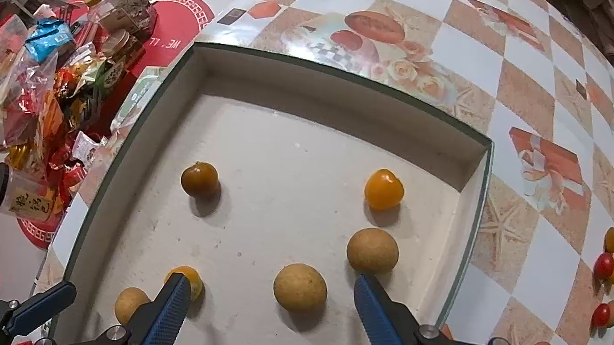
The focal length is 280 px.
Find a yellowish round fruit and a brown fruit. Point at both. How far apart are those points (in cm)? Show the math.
Yellowish round fruit: pixel (197, 285), depth ≈ 14.8 cm
Brown fruit: pixel (200, 178), depth ≈ 15.4 cm
Difference in the image plane ≈ 6.1 cm
Depth difference = 15.4 - 14.8 = 0.6 cm
Total distance = √(difference in the image plane² + depth difference²) = √(6.1² + 0.6²) = 6.1 cm
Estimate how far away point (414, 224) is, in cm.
14.2
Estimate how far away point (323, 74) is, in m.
0.146
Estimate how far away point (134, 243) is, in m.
0.175
